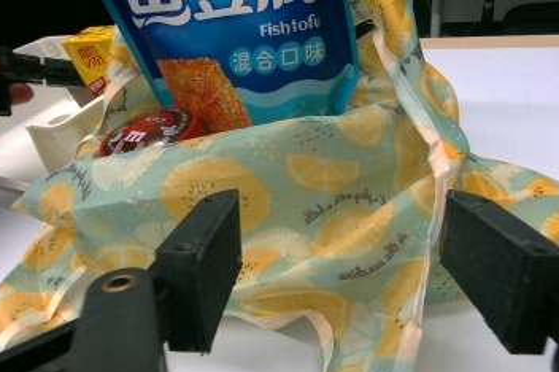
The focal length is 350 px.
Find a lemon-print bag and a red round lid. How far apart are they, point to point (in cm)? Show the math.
Lemon-print bag: pixel (332, 231), depth ≈ 16.7 cm
Red round lid: pixel (145, 132), depth ≈ 21.2 cm
Gap in the image plane ≈ 12.6 cm
Depth gap = 21.2 − 16.7 = 4.5 cm
Total distance = √(gap in the image plane² + depth gap²) = √(12.6² + 4.5²) = 13.4 cm
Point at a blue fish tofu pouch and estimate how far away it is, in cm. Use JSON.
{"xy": [245, 54], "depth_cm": 20.7}
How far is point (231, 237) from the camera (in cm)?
9.1
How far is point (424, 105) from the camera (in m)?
0.159
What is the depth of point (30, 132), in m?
0.248
